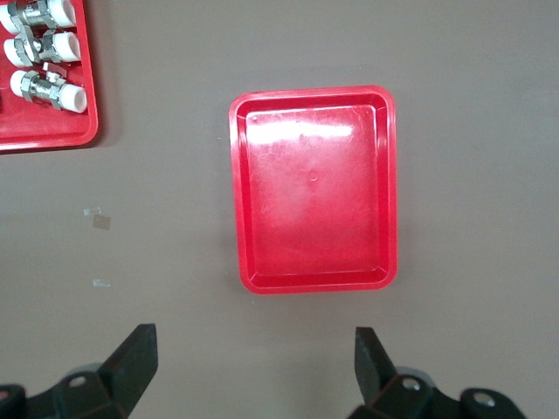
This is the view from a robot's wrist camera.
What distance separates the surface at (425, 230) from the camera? About 58.0 cm.
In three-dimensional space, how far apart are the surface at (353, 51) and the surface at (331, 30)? About 4.8 cm.
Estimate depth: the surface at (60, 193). About 58.8 cm.
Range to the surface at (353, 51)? About 54.5 cm.
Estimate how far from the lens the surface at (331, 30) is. About 54.2 cm.
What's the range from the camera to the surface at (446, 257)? About 58.5 cm.
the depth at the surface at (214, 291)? About 60.5 cm.
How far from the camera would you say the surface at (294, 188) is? About 57.5 cm.
